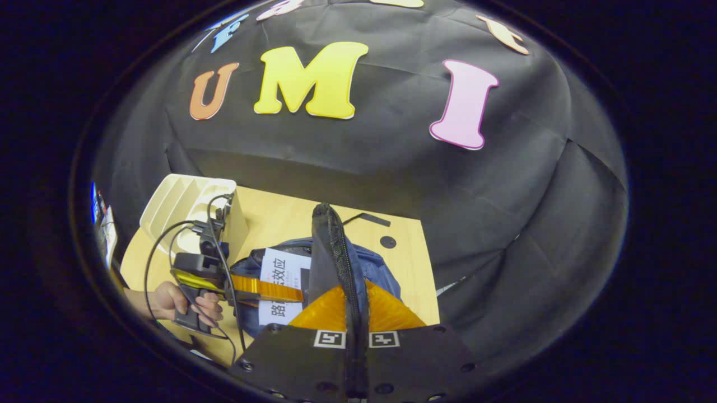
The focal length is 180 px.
Give the depth of the point at (335,162) relative to the camera. Tell me briefly.
The point at (335,162) has a depth from the camera of 56.1 cm.
Give the depth of the point at (282,90) relative to the camera. Tell me briefly.
The point at (282,90) has a depth from the camera of 42.1 cm.
Give the depth of the point at (375,241) relative to the camera. Tell me briefly.
The point at (375,241) has a depth from the camera of 60.4 cm.
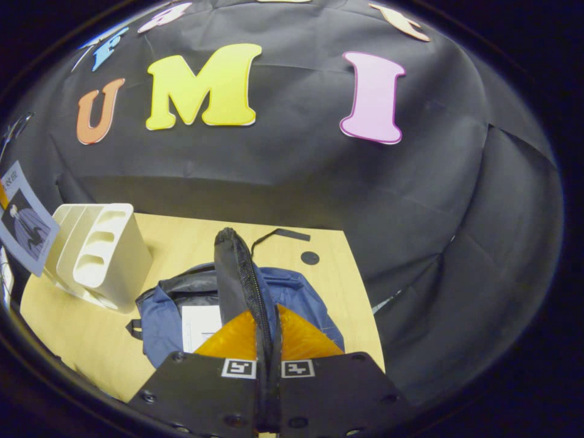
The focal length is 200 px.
Give the depth of the white book at (200,325) relative to the camera. Tell me briefly.
The white book at (200,325) has a depth from the camera of 30.8 cm.
Give the depth of the bookshelf at (109,261) relative to the camera. Tell me briefly.
The bookshelf at (109,261) has a depth from the camera of 25.6 cm.
Give the depth of the schoolbag at (300,298) relative to the camera. Tell me briefly.
The schoolbag at (300,298) has a depth from the camera of 40.9 cm.
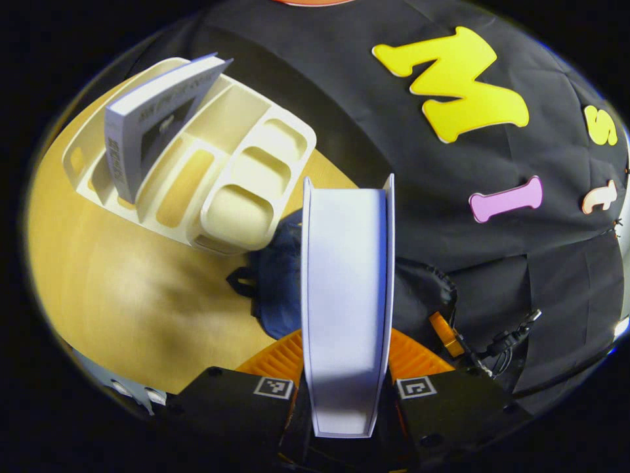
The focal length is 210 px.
Give the depth of the schoolbag at (277,283) relative to the camera. Tell me briefly.
The schoolbag at (277,283) has a depth from the camera of 38.6 cm.
Give the depth of the point at (498,171) relative to the camera. Tell me briefly.
The point at (498,171) has a depth from the camera of 36.4 cm.
Give the depth of the point at (212,358) relative to the camera. Tell me briefly.
The point at (212,358) has a depth from the camera of 30.2 cm.
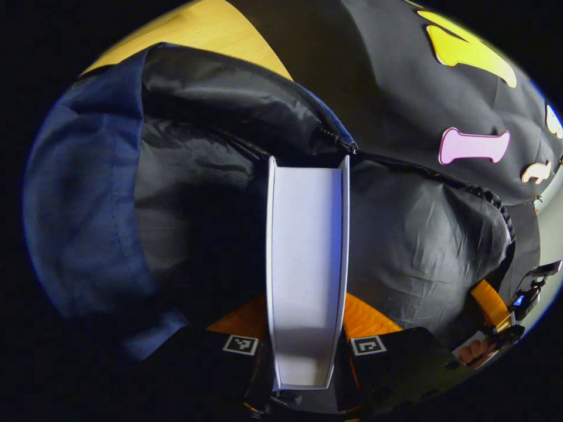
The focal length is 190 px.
Give the depth of the white book at (306,246) relative to the camera. Tell me briefly.
The white book at (306,246) has a depth from the camera of 8.9 cm.
Give the depth of the point at (305,186) relative to the camera. Tell me briefly.
The point at (305,186) has a depth from the camera of 9.3 cm.
Give the depth of the point at (283,343) relative to the camera. Tell me briefly.
The point at (283,343) has a depth from the camera of 8.3 cm.
